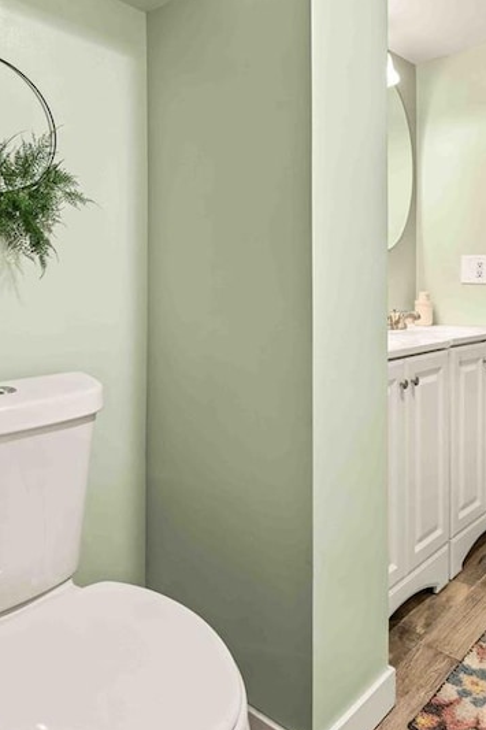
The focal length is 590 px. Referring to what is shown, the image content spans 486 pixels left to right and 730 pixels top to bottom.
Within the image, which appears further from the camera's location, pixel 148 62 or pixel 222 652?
pixel 148 62

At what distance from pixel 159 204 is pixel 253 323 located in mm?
480

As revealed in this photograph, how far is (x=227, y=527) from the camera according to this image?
142cm

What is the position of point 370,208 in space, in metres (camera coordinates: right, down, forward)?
(0.30, -0.36, 1.37)

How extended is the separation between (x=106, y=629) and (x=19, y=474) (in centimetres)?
33

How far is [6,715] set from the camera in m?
0.84

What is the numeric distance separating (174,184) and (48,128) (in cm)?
31

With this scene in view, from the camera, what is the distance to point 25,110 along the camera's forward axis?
1418 millimetres

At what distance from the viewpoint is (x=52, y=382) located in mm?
1296

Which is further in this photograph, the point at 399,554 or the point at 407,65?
the point at 407,65

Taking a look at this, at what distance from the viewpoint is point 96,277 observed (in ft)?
5.08

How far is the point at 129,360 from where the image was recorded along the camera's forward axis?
1617 mm

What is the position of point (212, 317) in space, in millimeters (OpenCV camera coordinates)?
(-69, -113, 1448)

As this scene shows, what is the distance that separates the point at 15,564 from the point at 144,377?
63 centimetres

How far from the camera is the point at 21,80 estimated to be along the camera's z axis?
1414 millimetres

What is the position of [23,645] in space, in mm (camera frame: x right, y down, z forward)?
(-360, 466, 990)

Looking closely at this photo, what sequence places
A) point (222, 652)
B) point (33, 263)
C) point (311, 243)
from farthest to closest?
1. point (33, 263)
2. point (311, 243)
3. point (222, 652)

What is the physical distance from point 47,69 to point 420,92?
1902 millimetres

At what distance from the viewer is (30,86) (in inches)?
56.2

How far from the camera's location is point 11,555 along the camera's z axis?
1155 mm

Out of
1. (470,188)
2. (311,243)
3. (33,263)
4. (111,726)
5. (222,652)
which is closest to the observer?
(111,726)

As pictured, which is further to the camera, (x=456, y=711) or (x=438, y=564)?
(x=438, y=564)

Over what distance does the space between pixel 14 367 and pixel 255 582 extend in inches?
29.4
